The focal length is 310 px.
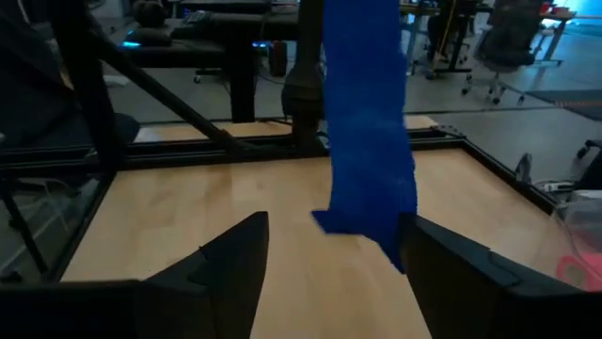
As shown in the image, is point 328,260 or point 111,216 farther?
point 111,216

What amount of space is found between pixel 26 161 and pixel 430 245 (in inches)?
27.16

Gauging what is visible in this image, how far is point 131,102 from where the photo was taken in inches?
114.51

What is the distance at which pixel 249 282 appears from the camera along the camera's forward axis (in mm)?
82

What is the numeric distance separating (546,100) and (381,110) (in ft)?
15.21

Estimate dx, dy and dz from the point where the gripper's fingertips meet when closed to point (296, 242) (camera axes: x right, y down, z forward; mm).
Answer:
(-21, 82, 320)

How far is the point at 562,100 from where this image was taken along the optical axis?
362.7 cm

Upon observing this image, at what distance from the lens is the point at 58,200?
1237 millimetres

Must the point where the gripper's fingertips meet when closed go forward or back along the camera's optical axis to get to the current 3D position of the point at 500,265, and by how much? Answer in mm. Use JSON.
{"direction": "back", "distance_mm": 42}

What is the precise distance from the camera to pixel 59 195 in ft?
3.57

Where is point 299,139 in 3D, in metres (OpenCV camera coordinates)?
(-0.009, -0.063, 0.616)

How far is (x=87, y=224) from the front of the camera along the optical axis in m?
0.43

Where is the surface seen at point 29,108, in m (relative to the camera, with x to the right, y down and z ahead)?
(-1.058, -0.240, 1.163)

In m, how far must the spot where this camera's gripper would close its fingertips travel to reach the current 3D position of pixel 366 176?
0.02

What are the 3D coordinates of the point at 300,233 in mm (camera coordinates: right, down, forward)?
(-5, 90, 446)

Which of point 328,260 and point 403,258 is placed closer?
point 403,258

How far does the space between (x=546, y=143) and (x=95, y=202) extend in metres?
3.41

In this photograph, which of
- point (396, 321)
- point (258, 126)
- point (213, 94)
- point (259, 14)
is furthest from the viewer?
point (213, 94)

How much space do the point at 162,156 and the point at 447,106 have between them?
346.9 cm

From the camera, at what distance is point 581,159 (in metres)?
2.52

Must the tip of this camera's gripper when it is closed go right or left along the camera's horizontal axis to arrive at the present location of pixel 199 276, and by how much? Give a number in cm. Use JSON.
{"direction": "left", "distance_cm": 3.1}

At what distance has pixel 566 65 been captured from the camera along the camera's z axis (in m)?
4.34

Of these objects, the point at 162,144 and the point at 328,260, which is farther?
the point at 162,144

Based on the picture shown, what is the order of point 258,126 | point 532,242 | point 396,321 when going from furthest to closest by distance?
point 258,126, point 532,242, point 396,321

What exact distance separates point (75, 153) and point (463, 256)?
66.2cm

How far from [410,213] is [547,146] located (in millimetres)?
3358

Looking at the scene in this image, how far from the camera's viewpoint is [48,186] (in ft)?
3.44
